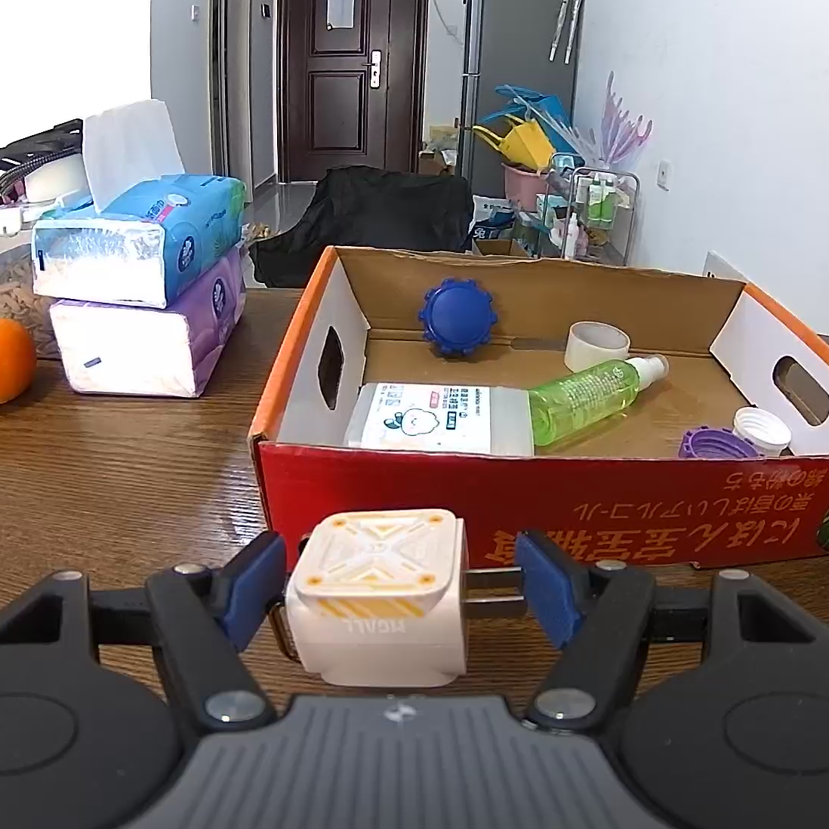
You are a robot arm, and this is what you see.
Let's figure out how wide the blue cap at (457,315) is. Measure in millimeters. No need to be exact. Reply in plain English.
Around 52mm across.
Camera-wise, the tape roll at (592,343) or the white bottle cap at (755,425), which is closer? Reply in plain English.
The white bottle cap, I think.
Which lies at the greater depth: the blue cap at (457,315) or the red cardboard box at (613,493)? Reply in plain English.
The blue cap is more distant.
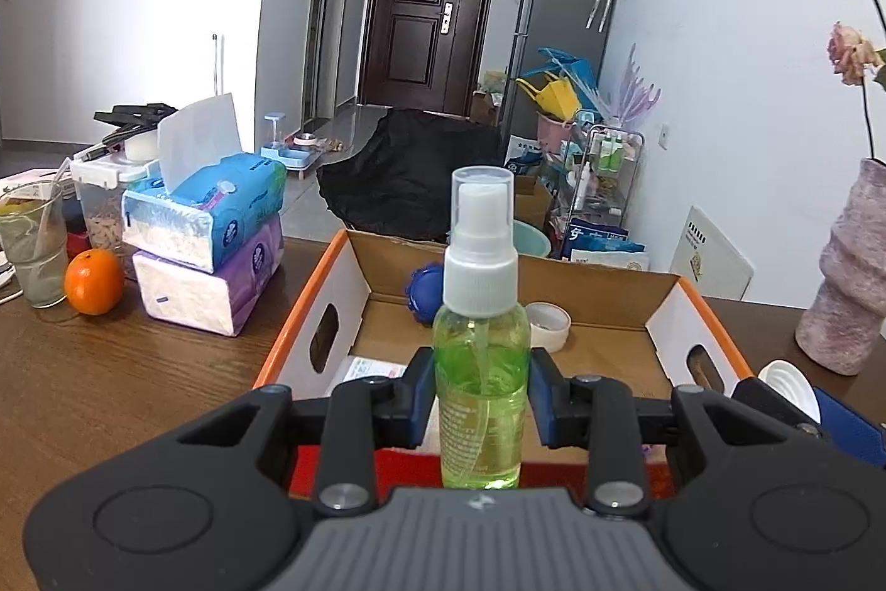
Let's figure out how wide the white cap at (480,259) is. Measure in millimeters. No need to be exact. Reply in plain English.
Around 17mm across.
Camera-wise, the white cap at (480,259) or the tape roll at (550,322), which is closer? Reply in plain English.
The white cap, I think.
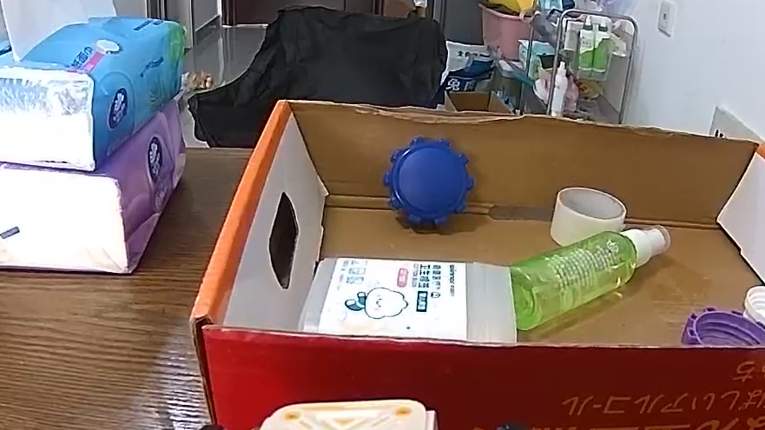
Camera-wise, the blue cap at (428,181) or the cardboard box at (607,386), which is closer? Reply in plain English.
The cardboard box, I think.
